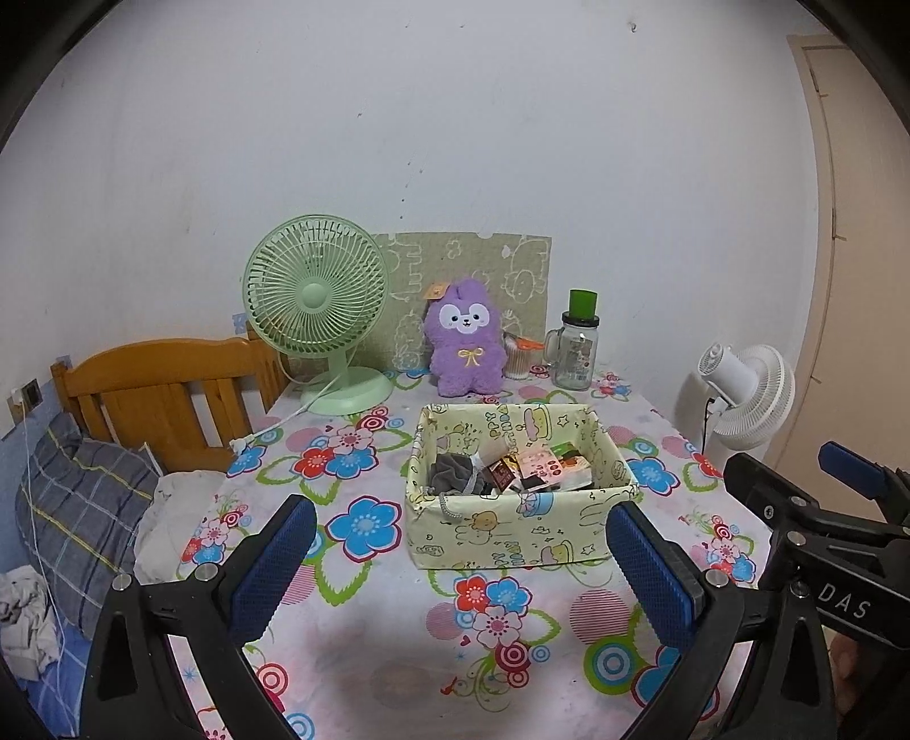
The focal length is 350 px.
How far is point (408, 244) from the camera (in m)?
0.627
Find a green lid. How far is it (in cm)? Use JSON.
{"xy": [583, 301], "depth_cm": 58.4}
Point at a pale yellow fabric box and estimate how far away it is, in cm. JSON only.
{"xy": [510, 530], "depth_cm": 26.4}
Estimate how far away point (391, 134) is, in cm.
51.9
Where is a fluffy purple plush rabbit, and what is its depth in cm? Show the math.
Pixel: (462, 330)
Endpoints: (431, 343), (501, 333)
Size in pixels = sqrt((501 - 431)^2 + (343 - 333)^2) = 71 px
Physical size: about 12.9 cm
Distance = focal length * physical size / size in pixels = 350 * 12.9 / 71 = 63.6 cm
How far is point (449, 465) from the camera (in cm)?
32.8
